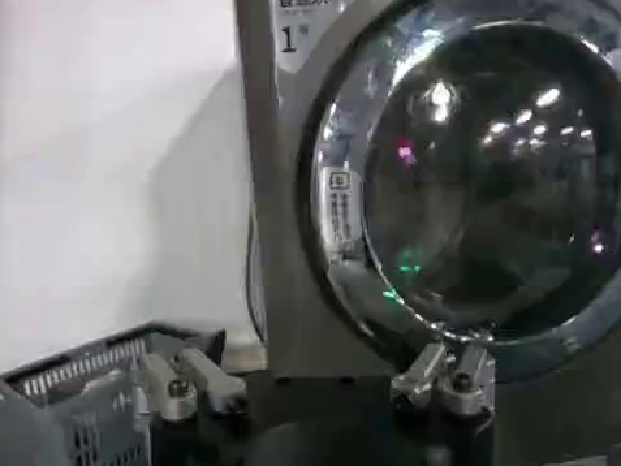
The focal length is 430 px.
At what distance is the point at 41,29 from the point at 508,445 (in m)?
1.506

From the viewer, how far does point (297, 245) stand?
0.614 metres

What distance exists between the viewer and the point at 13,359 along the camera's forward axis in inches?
48.28

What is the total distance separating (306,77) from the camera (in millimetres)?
583

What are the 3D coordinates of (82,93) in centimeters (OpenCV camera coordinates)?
(-66.6, -40.9, 122.5)

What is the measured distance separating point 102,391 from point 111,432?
76 millimetres

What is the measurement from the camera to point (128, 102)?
1.255 metres

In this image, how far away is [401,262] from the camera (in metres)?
0.648

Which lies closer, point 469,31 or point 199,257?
point 469,31

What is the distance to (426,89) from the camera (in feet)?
2.016

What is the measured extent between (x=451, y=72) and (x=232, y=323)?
0.986m

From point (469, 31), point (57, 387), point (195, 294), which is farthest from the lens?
point (195, 294)

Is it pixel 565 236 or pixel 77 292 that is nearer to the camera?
pixel 565 236

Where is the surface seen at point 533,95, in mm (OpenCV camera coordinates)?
(320, -198, 634)

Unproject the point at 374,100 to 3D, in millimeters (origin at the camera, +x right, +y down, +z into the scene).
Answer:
(81, -169, 558)

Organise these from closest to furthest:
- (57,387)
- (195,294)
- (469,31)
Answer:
(469,31), (57,387), (195,294)

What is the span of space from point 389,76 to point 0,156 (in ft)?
3.840

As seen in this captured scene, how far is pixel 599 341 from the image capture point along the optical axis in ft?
2.133

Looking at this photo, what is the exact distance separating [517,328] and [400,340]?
0.644ft

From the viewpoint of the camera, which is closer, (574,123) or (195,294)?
(574,123)

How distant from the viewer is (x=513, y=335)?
25.20 inches

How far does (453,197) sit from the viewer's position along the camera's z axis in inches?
26.19

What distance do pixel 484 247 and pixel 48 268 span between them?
1.182 metres
